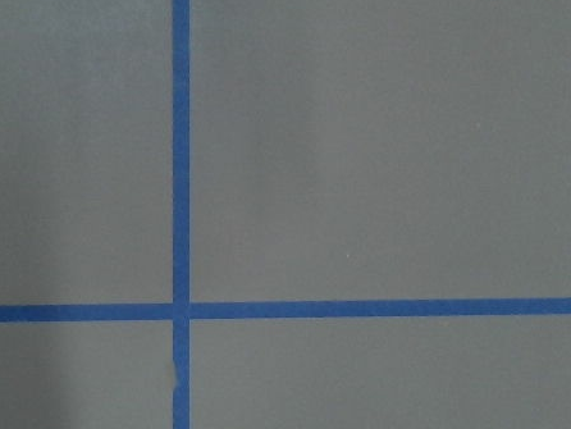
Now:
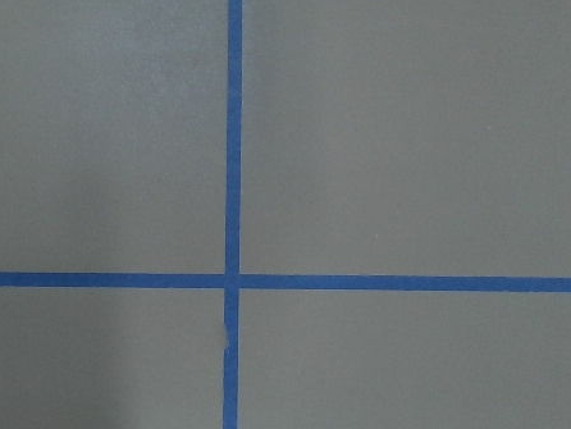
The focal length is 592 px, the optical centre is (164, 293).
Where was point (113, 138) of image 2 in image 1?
[35, 142]
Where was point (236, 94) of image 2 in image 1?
[183, 85]
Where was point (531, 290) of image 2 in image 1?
[520, 313]
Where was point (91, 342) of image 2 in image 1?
[19, 385]
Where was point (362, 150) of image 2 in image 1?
[333, 153]
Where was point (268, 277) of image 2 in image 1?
[223, 305]
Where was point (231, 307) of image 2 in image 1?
[180, 341]
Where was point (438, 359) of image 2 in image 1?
[414, 392]
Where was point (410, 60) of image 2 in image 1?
[390, 42]
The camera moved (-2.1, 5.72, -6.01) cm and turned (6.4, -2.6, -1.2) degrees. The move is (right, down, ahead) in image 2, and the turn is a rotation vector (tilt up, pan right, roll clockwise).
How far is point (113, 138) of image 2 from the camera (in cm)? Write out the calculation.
In image 1: (35, 142)
Lens distortion: small
Without the rotation = (35, 142) rotated by (-6.4, 2.6, 1.2) degrees = (68, 209)
Shift in y = 209 - 138 = 71 px
Pixels from centre = 209 - 293 = -84 px
Depth = (focal length * move down - pixels from centre * move ahead) / shift = (592 * 5.72 - (-84) * (-6.01)) / 71 = (3386.24 - 504.84) / 71 = 2881.4 / 71 = 40.6 cm
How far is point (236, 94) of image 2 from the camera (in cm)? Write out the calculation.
In image 1: (183, 85)
Lens distortion: small
Without the rotation = (183, 85) rotated by (-6.4, 2.6, 1.2) degrees = (212, 157)
Shift in y = 157 - 94 = 63 px
Pixels from centre = 157 - 293 = -136 px
Depth = (focal length * move down - pixels from centre * move ahead) / shift = (592 * 5.72 - (-136) * (-6.01)) / 63 = (3386.24 - 817.36) / 63 = 2568.88 / 63 = 40.8 cm
